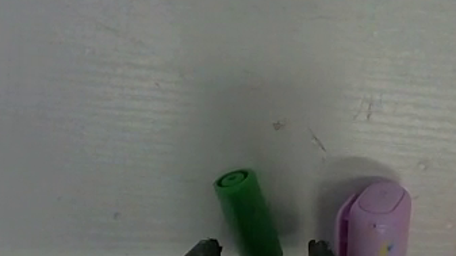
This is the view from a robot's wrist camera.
Should the end effector go left or right so it's aligned with the lilac pen at (374, 224)?
Answer:
right
By how much, and which way, is the green cap at (238, 190) off to the side of the gripper in centimeters?
Answer:
left: 0.8 cm
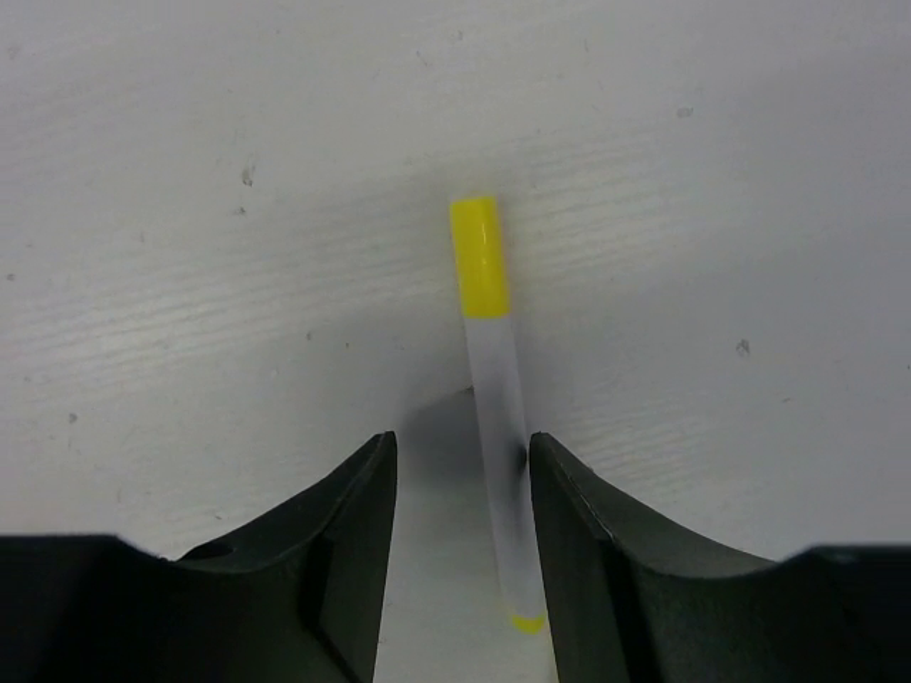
By how much, and which way, is the yellow cap at (473, 216) off to the side of the gripper in centimeters?
Answer:
right: 0.3 cm
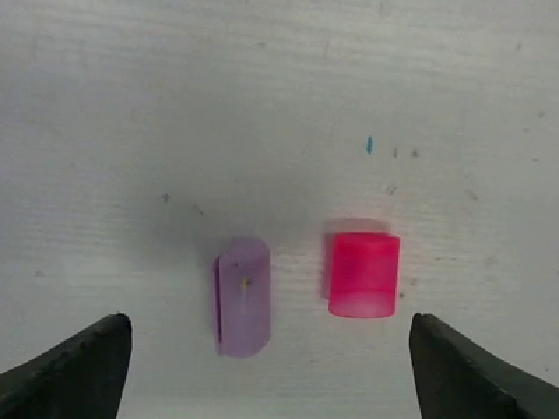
By how much, and which way, is the pink cap at (365, 257) off to the side of the gripper in centimeters?
Answer:
right: 3.0 cm
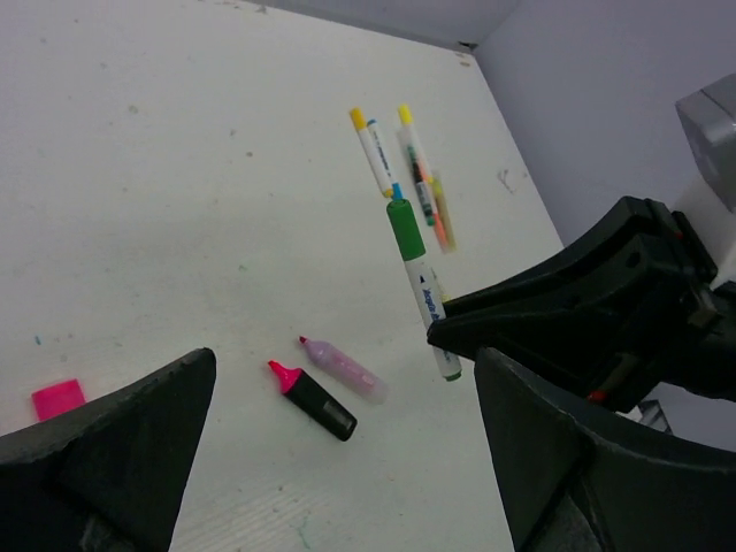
By how much, and which way, is the black-and-pink highlighter at (300, 388) off to the side of the gripper in centimeters?
Answer:
left: 5.4 cm
